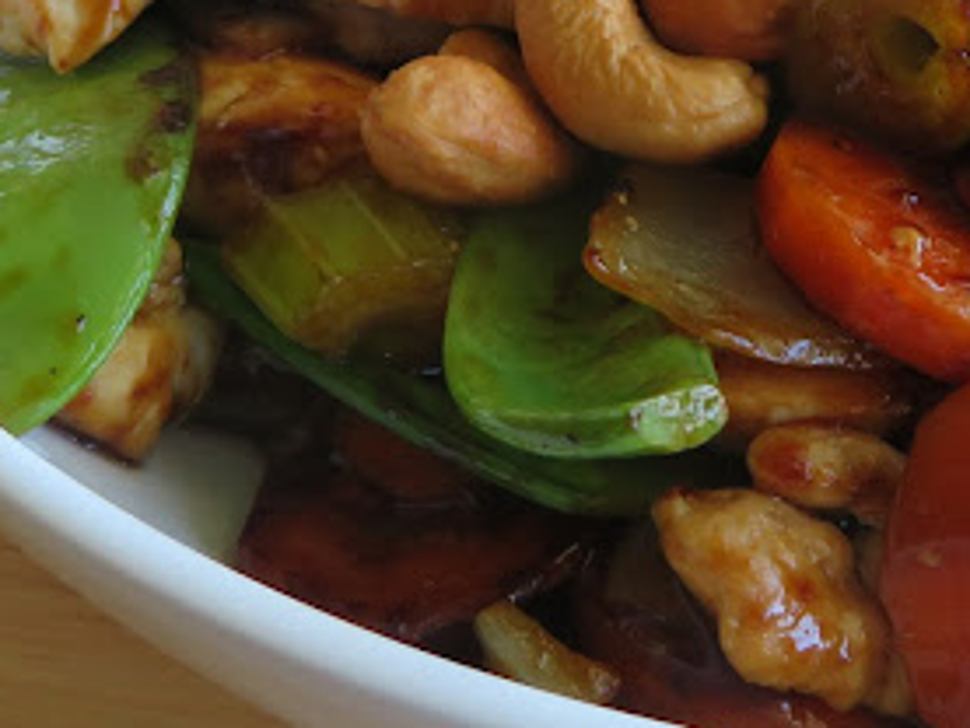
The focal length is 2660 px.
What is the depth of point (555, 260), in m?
0.22
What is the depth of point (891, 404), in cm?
20.8
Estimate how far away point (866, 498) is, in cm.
20.4
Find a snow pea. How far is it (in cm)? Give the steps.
Position in the image: (446, 418)
Edges: (187, 285), (733, 481)
Size in pixels = √((733 - 187)² + (481 - 285)²) = 580 px
True size ≈ 4.8 cm
Depth = focal length × true size / size in pixels = 2660 × 4.8 / 580 = 22.0 cm
